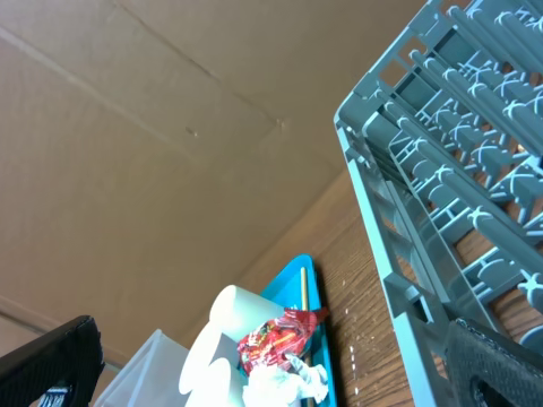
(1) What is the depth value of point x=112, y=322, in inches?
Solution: 32.3 in
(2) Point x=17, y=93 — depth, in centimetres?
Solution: 56.0 cm
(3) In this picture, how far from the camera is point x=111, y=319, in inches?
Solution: 32.0 in
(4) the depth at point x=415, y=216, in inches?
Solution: 12.6 in
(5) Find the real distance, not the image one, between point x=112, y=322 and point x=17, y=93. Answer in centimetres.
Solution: 50.9 cm
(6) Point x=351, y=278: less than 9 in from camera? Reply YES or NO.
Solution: NO
